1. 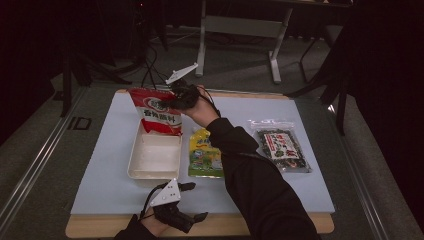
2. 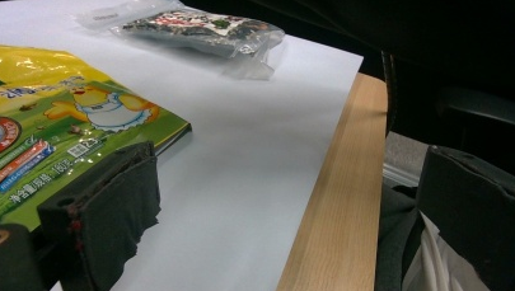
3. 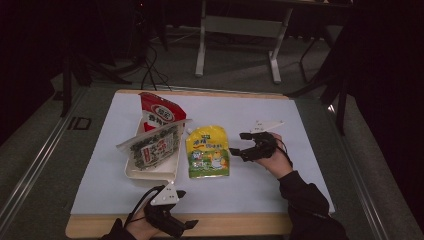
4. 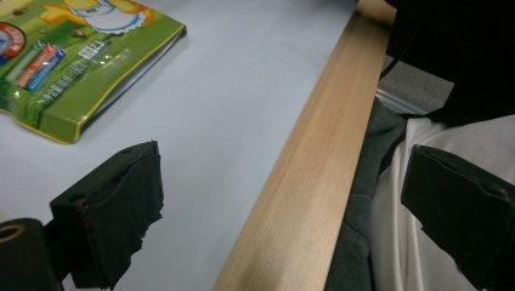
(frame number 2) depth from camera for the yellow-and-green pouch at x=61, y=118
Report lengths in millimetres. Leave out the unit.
189
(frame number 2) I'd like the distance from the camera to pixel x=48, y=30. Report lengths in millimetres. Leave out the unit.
348
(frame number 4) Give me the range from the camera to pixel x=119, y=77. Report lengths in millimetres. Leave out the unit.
170
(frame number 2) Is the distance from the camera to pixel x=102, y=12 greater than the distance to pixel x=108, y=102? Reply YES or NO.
YES
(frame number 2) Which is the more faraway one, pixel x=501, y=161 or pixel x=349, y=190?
pixel x=501, y=161
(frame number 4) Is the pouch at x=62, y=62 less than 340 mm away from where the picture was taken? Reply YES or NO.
YES
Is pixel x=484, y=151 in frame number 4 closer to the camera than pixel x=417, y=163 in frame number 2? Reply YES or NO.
YES
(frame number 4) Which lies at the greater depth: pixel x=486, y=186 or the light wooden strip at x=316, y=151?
light wooden strip at x=316, y=151
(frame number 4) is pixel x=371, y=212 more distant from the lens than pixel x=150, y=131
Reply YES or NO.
YES
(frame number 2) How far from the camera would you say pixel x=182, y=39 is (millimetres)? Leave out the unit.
336
